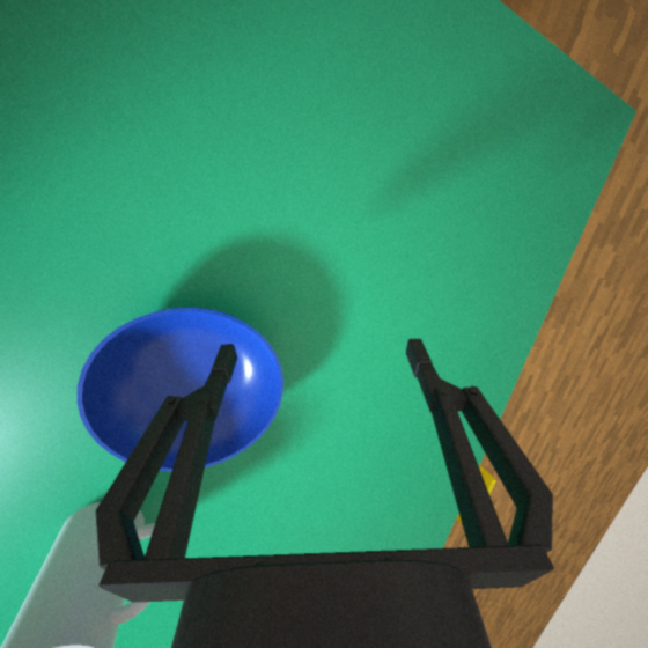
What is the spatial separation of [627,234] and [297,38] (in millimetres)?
2266

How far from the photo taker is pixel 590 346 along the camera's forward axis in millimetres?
1852

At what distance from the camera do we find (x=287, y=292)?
0.868ft

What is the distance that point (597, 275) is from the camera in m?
1.64

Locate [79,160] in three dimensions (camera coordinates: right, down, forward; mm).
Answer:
(-163, -109, 187)

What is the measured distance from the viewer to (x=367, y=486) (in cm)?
39.3

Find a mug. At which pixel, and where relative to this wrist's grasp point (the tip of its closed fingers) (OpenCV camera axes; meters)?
[73,593], offset (-0.181, 0.181, 0.031)

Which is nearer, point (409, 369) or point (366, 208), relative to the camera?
point (366, 208)

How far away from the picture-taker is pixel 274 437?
1.028 feet

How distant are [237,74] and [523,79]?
275mm

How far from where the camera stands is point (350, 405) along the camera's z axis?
13.19 inches

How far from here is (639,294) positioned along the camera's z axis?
184.7 centimetres

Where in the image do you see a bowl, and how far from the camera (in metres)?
[177,368], 0.249 metres

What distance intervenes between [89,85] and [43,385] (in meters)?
0.22

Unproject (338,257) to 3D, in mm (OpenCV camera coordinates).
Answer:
(14, -64, 270)

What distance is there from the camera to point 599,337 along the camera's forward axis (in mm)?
1854

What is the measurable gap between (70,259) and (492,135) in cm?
39.0

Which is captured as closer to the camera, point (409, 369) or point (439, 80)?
point (439, 80)

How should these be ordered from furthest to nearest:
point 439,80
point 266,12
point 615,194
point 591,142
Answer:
point 615,194 > point 591,142 > point 439,80 > point 266,12
